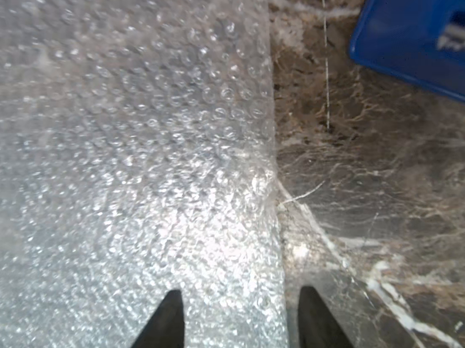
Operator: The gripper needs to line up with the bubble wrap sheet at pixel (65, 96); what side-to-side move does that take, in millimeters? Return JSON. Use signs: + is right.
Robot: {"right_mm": -107}
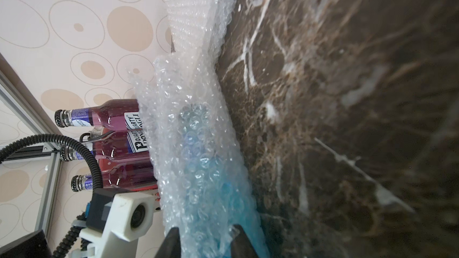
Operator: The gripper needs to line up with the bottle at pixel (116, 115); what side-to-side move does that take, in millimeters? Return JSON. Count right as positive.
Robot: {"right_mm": -157}
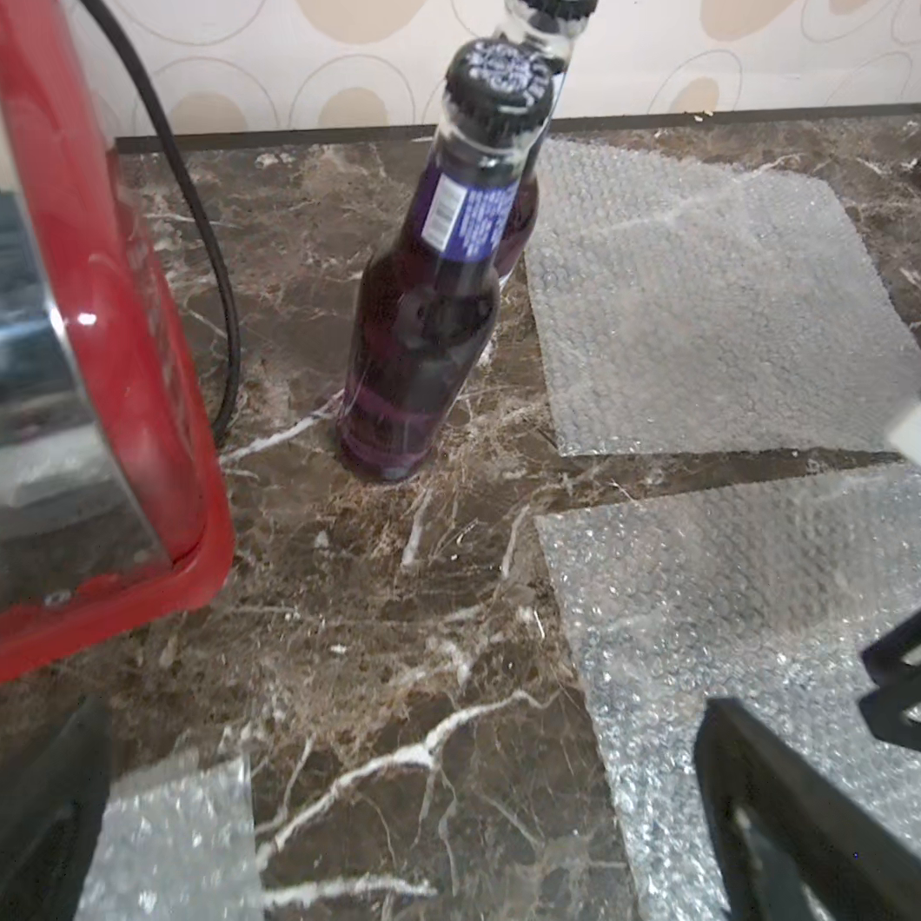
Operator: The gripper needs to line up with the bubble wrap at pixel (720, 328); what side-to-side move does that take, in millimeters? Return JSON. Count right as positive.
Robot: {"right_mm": 225}
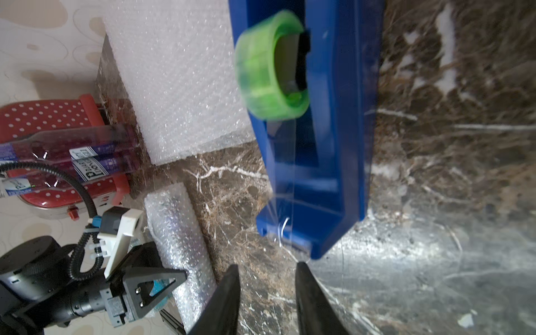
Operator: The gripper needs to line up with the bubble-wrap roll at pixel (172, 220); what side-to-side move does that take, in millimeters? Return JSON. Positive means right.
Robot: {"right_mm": -143}
